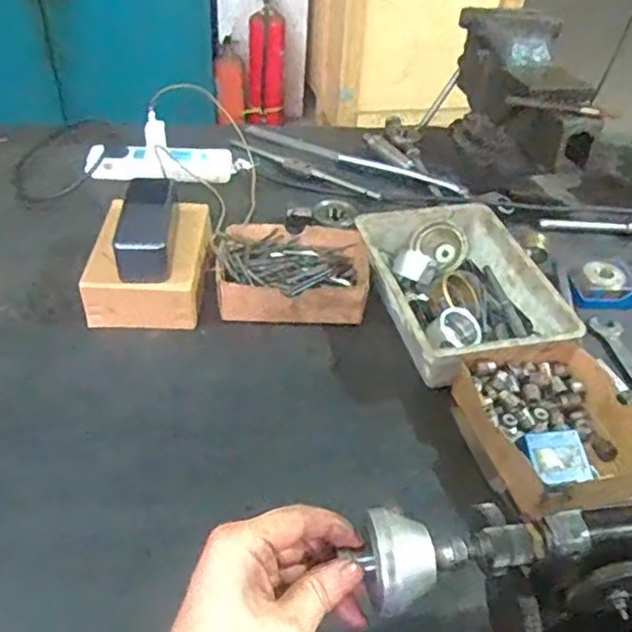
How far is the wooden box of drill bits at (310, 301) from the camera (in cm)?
74.6
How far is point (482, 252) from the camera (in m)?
0.679
